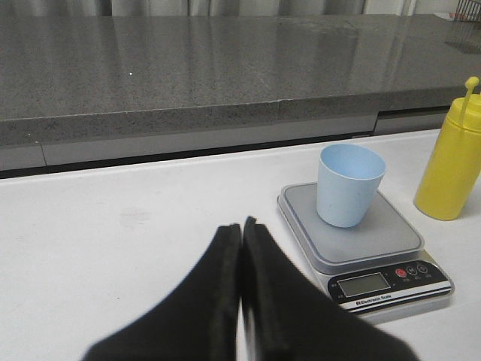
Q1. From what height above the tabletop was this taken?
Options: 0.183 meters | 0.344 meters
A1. 0.344 meters

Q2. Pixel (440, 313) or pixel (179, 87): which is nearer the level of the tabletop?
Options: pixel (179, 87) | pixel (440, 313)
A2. pixel (440, 313)

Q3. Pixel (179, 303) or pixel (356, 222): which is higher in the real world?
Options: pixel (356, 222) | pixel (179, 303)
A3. pixel (179, 303)

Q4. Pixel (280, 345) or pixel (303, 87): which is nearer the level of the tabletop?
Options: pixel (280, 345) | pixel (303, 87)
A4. pixel (303, 87)

